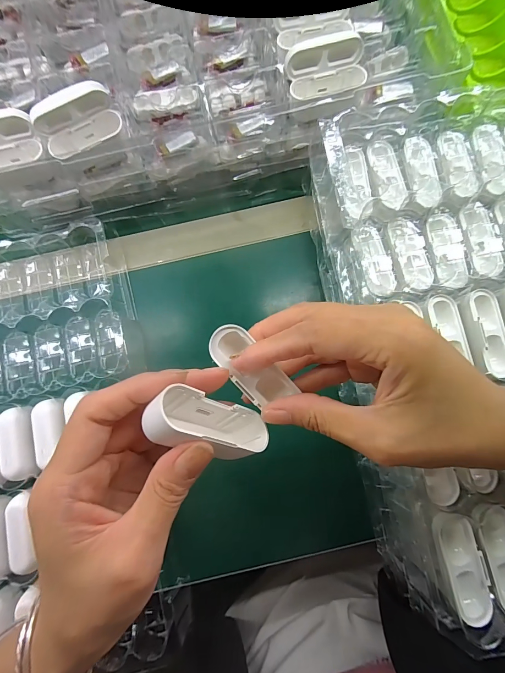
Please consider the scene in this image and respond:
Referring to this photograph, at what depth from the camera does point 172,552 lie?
27.8cm

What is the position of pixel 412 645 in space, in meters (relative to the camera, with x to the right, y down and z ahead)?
(0.108, 0.208, 0.211)

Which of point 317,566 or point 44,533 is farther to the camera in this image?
point 317,566

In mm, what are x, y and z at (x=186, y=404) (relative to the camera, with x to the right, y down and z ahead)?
(-34, 35, 161)

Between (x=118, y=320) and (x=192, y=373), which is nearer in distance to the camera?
(x=192, y=373)

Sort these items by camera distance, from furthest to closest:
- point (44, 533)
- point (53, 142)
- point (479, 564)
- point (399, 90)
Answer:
point (399, 90), point (53, 142), point (479, 564), point (44, 533)

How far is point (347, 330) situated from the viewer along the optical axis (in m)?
0.139

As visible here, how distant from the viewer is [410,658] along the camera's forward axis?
206 mm

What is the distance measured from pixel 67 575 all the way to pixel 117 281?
25.3 cm

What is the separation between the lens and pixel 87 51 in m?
0.312

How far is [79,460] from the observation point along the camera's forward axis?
13.8cm

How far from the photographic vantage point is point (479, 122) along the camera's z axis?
0.917ft

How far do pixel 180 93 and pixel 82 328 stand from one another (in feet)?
0.823

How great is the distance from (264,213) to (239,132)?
0.078m

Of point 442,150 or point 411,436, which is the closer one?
point 411,436

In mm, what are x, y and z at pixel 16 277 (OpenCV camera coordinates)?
(-242, -60, 323)

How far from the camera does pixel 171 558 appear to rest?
27.6 cm

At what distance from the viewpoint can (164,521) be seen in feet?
0.463

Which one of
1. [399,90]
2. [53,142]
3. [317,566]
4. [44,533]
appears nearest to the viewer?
[44,533]

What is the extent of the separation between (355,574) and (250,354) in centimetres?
32.3

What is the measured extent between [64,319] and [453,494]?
0.366 metres

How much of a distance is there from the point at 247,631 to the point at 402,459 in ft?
1.087

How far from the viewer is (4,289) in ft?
1.057
